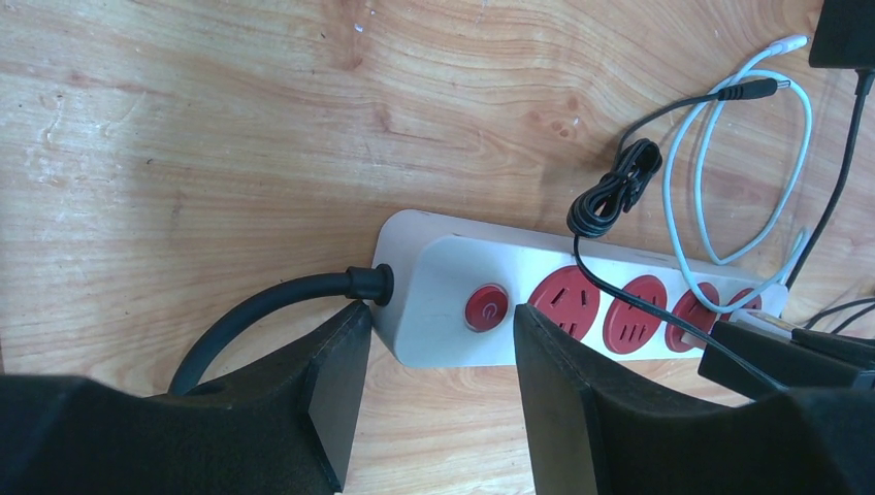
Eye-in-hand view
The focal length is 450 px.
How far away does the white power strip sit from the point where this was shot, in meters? About 0.137 metres.
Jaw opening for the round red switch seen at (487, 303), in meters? About 0.016 metres.
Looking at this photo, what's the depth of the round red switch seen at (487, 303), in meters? About 0.146 metres.
